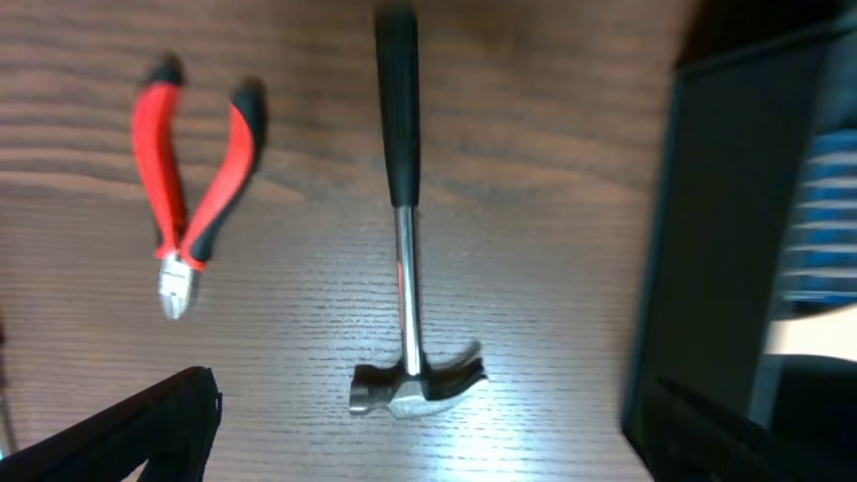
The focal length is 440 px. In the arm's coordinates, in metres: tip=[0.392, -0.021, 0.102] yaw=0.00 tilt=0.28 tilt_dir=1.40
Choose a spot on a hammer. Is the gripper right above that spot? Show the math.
Hammer: pixel (411, 388)
Where the gripper would land: (418, 270)
Offset right in the picture: about -0.003 m
Offset up in the picture: about -0.055 m
Picture right, in the arm's axes = (cos(yaw), sin(yaw)) = (cos(0.00), sin(0.00)) = (1.000, 0.000)
Picture up, in the arm's axes = (-sin(yaw), cos(yaw)) = (0.000, 1.000)
Move = offset right * picture right + offset up * picture up = -0.003 * (1.000, 0.000) + (-0.055) * (0.000, 1.000) = (-0.003, -0.055) m
New position = tip + move = (0.392, -0.021) + (-0.003, -0.055) = (0.389, -0.076) m
Distance to move = sqrt((-0.003)^2 + (-0.055)^2) = 0.055 m
Lined up (within 0.02 m)? 0.055 >= 0.02, so no
